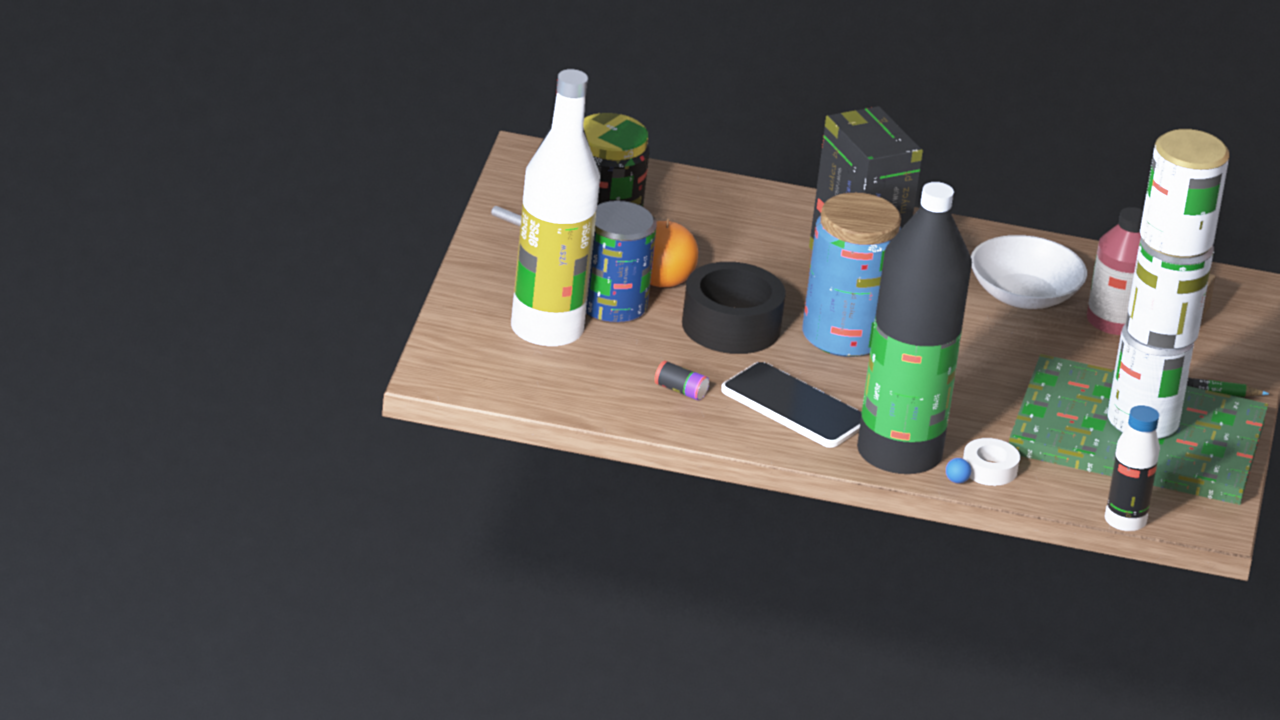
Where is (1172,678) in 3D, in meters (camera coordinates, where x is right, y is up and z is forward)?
(0.621, -0.372, 6.239)

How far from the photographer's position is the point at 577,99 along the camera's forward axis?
5416 mm

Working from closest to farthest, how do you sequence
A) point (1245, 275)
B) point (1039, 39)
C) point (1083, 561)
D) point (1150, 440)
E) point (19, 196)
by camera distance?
point (1150, 440) → point (1245, 275) → point (1083, 561) → point (19, 196) → point (1039, 39)

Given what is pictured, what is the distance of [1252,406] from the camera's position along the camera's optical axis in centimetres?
554.2

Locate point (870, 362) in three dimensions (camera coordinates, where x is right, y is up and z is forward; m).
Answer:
(0.232, -0.003, 5.382)

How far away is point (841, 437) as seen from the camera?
17.860ft

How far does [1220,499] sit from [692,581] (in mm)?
1036

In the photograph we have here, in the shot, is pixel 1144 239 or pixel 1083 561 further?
pixel 1083 561

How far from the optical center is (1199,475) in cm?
542.5

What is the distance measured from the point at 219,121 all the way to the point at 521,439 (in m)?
1.743

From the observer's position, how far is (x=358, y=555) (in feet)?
20.635

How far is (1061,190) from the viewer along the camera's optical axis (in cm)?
714.1

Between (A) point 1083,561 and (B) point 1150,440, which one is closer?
(B) point 1150,440

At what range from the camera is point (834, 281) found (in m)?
5.533

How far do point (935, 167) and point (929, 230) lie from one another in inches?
74.28

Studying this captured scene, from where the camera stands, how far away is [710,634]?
20.423 ft

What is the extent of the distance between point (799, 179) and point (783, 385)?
161.1 cm
